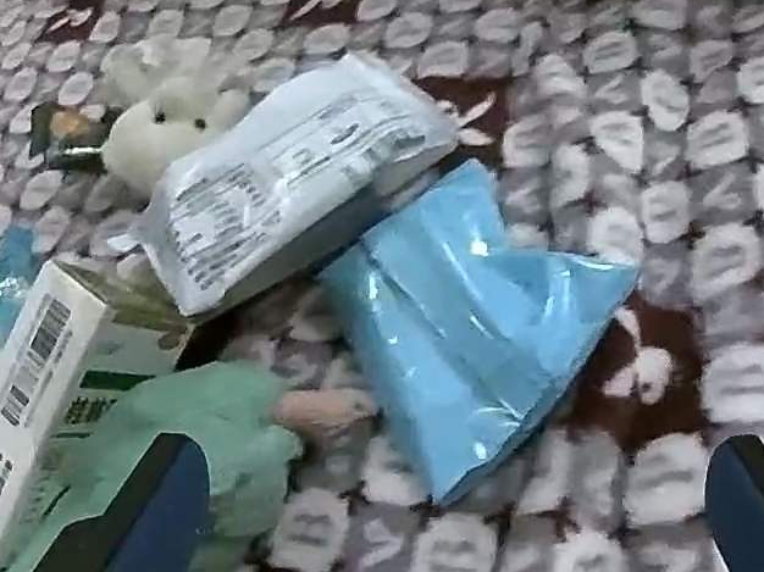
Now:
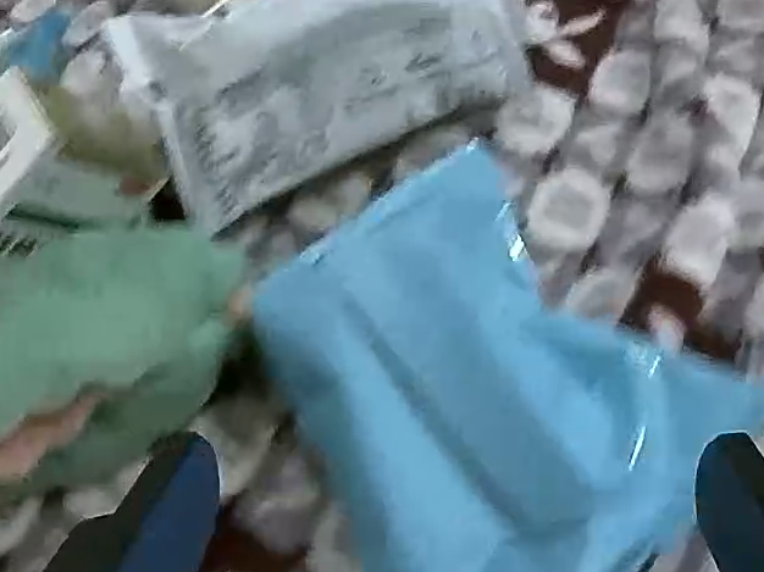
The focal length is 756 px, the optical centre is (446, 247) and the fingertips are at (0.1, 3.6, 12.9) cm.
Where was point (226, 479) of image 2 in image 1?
[320, 558]
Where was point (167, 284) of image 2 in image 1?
[223, 409]
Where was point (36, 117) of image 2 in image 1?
[88, 293]
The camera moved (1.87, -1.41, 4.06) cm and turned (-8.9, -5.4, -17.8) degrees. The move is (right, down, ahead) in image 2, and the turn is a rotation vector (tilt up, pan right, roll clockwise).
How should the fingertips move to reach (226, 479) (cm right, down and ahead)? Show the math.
Match in image 1: (320, 558)
Lens distortion: noticeable, but triangulation still works here
With the camera's turn undone = (320, 558) rotated by (8.9, 5.4, 17.8) degrees = (329, 387)
Parallax in x = 329 - 226 = 103 px
Pixels from centre = 329 - 446 = -117 px
Depth = (focal length * move right - pixels from centre * move ahead) / parallax = (756 * 1.87 - (-117) * 4.06) / 103 = (1413.72 - (-475.02)) / 103 = 1888.74 / 103 = 18.3 cm
Right of the camera ~ -5.7 cm
Down from the camera ~ 6.0 cm
From the fingertips = (right, down, depth) - fingertips = (-5.7, 6.0, 18.3) - (0.1, 3.6, 12.9) = (-5.8, 2.4, 5.4) cm
Between the fingers? no
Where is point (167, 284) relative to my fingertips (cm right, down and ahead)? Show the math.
Match in image 1: (223, 409)
Lens distortion: small
With the camera's turn undone = (223, 409) rotated by (8.9, 5.4, 17.8) degrees = (281, 227)
Parallax in x = 281 - 167 = 114 px
Pixels from centre = 281 - 446 = -165 px
Depth = (focal length * move right - pixels from centre * move ahead) / parallax = (756 * 1.87 - (-165) * 4.06) / 114 = (1413.72 - (-669.9)) / 114 = 2083.62 / 114 = 18.3 cm
Right of the camera ~ -7.1 cm
Down from the camera ~ 0.9 cm
From the fingertips = (right, down, depth) - fingertips = (-7.1, 0.9, 18.3) - (0.1, 3.6, 12.9) = (-7.2, -2.7, 5.4) cm
Between the fingers? no
